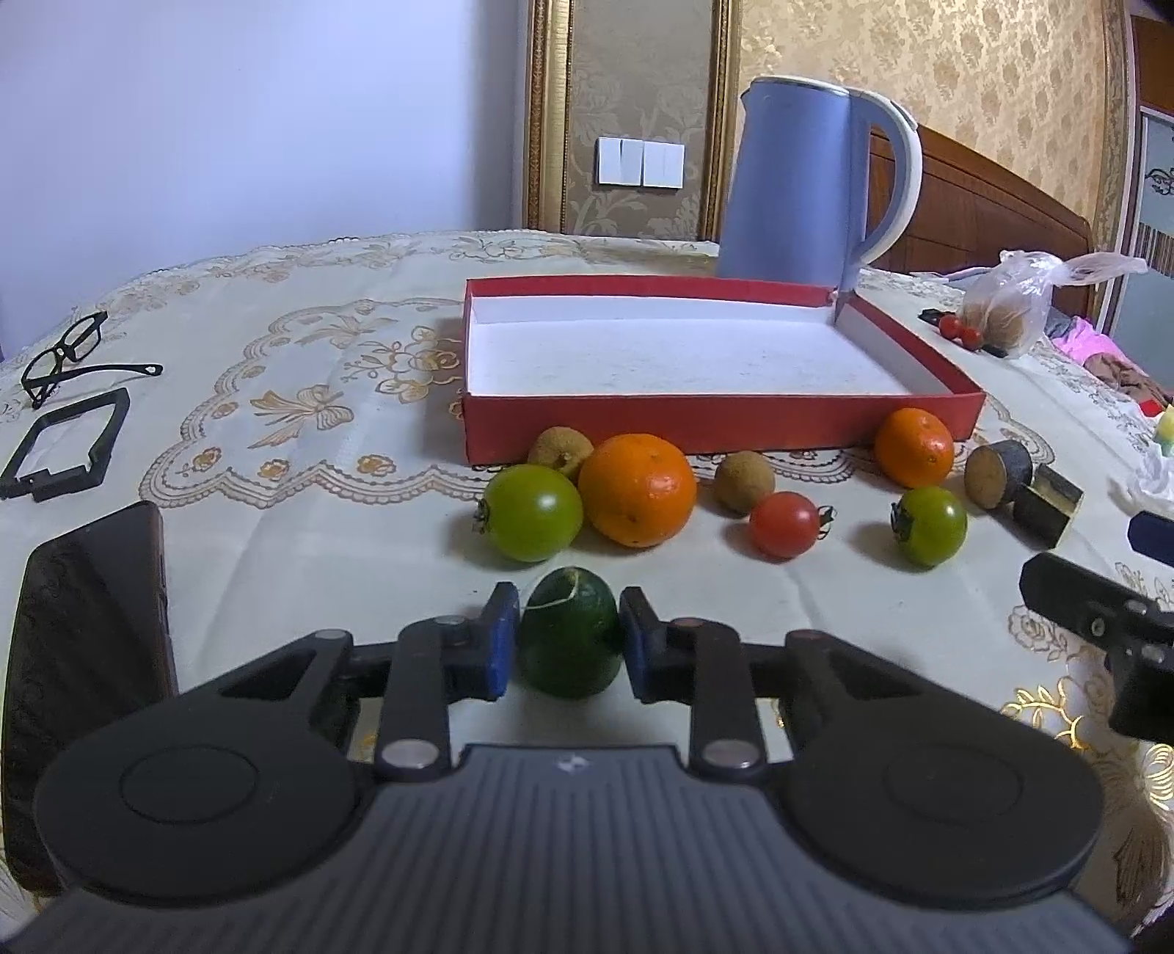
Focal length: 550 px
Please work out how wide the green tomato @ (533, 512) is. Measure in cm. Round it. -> about 3 cm
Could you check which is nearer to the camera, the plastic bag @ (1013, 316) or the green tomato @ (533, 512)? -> the green tomato
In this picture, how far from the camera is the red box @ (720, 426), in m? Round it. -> about 0.25 m
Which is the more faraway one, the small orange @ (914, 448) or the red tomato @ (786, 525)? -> the small orange
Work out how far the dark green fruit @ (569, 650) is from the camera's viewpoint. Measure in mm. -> about 132 mm
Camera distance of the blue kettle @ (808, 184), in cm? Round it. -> about 42 cm
